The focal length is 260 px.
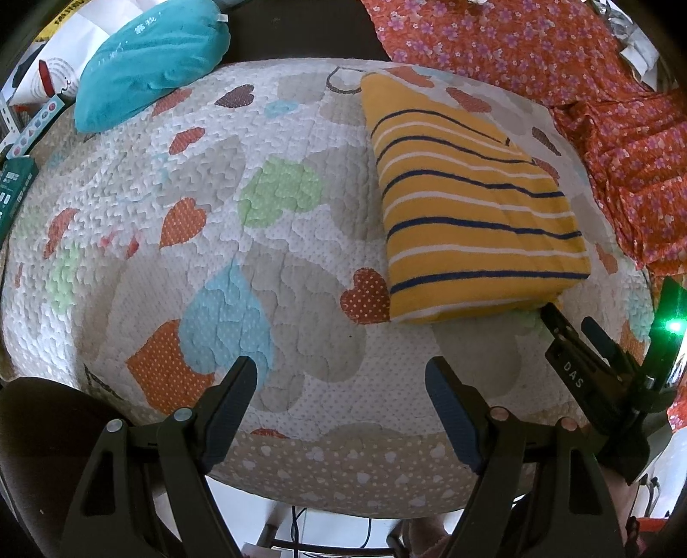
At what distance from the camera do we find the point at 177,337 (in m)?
0.18

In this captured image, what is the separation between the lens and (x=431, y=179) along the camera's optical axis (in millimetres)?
180

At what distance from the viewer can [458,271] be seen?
0.16m

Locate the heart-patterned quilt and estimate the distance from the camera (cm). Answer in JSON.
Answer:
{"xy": [279, 266], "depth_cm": 20.9}

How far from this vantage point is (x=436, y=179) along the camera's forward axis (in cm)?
18.0

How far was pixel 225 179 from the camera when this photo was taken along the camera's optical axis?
249 mm

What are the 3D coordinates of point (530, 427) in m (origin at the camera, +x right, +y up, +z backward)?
(0.061, -0.044, -0.060)

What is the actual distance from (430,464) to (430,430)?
31 millimetres

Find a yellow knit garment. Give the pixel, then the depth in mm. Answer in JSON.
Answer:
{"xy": [472, 206], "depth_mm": 179}

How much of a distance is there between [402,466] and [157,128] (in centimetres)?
55.3

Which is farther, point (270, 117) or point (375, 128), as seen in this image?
point (270, 117)

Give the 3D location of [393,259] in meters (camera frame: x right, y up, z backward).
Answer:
(0.036, 0.021, -0.179)

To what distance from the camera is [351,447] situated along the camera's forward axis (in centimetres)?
16.8

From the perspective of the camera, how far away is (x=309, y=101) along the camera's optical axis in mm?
313

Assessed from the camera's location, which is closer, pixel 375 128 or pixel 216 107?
pixel 375 128

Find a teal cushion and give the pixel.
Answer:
(155, 56)

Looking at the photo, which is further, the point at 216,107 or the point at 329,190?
the point at 216,107

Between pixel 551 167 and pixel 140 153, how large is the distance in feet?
2.19

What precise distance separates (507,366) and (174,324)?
0.28m

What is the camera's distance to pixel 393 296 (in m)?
0.18
